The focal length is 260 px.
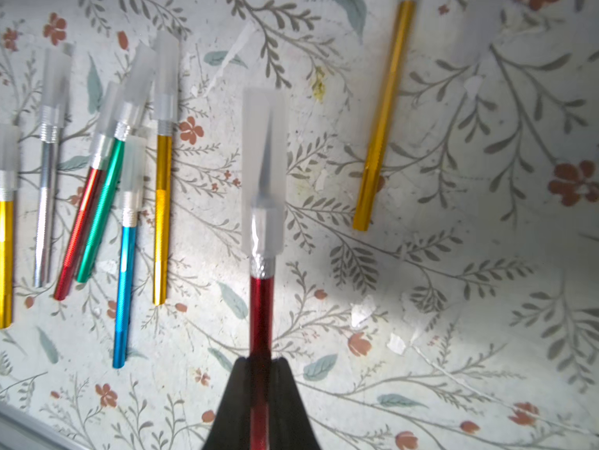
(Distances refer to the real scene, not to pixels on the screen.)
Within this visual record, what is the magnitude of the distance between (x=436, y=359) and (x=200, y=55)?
0.629 feet

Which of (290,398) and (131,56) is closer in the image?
(290,398)

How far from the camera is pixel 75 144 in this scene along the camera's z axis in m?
0.147

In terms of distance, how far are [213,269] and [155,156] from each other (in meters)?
0.070

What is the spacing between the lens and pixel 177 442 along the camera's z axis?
0.172 m

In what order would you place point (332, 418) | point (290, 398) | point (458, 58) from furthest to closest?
1. point (332, 418)
2. point (458, 58)
3. point (290, 398)

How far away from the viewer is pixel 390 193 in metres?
0.136

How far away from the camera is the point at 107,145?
0.137m

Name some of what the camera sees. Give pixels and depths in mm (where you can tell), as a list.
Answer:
- clear protective cap (265, 167)
- red carving knife (261, 314): 80 mm

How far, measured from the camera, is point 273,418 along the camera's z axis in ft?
0.235

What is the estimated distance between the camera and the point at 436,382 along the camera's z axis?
0.483 ft

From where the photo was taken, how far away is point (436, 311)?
14.2cm

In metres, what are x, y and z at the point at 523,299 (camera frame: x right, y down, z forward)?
(0.103, 0.032, 0.137)

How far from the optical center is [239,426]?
0.207 feet

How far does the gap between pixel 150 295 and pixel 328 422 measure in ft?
0.424

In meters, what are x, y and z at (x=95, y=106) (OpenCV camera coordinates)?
(-0.124, -0.067, 0.144)

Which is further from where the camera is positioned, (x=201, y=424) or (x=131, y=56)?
(x=201, y=424)

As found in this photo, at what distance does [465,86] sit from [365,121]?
0.043 metres
